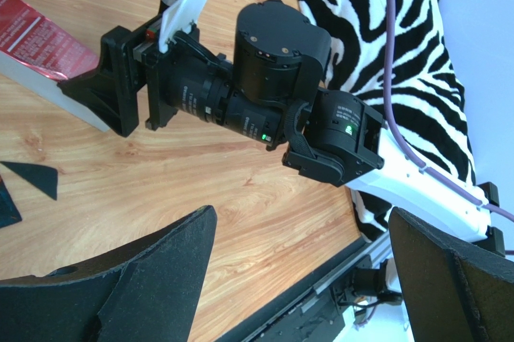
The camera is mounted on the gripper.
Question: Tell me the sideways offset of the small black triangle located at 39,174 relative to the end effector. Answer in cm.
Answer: 26 centimetres left.

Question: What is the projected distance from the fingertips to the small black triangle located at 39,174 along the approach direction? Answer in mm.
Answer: 107 millimetres.

